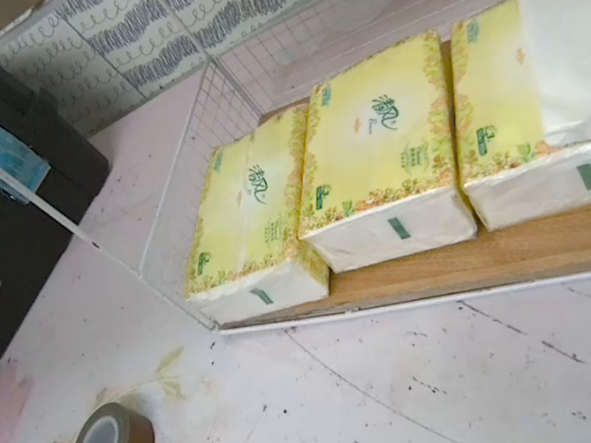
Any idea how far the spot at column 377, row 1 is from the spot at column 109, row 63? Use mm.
343 millimeters.
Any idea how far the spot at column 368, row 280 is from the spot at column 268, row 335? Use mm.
88 millimeters.
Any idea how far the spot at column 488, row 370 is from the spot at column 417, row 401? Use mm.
41 millimeters.
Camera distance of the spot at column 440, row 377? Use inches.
12.8 inches.
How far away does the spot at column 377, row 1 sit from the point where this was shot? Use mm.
540 millimeters.
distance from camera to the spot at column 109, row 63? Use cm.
70.7 centimeters.
